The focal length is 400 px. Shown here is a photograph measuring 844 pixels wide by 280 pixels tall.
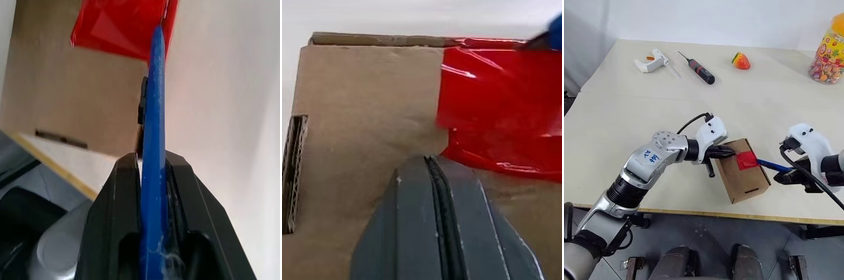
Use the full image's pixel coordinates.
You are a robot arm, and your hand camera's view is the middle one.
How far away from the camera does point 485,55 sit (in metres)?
0.128

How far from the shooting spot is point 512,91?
12.2cm

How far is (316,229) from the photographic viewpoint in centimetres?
9.4

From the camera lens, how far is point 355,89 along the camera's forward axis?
0.117 m

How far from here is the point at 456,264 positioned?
6.1 centimetres

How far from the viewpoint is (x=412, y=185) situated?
2.90 inches

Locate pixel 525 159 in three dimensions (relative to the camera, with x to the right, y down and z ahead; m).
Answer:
(0.029, 0.006, 0.111)

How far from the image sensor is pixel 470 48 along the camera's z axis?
129 millimetres

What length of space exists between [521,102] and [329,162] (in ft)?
0.196

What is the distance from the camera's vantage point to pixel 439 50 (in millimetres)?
127

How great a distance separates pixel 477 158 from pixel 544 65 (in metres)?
0.043

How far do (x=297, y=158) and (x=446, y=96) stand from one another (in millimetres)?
47

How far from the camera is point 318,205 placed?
0.098 meters

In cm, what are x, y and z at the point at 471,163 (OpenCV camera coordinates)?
(1.3, 0.7, 10.8)

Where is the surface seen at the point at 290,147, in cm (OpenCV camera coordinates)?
(-3.6, 0.2, 10.4)

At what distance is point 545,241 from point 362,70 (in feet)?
0.233

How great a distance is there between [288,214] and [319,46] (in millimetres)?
55
